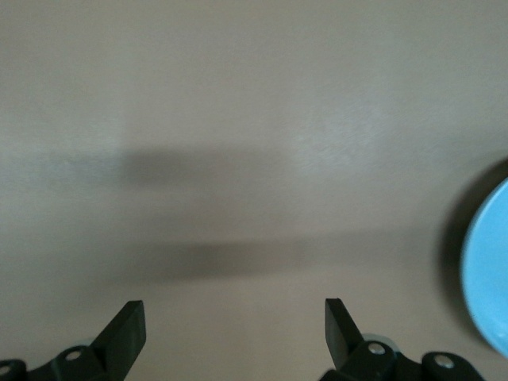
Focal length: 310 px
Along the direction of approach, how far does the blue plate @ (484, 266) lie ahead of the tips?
10.0cm
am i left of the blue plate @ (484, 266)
yes
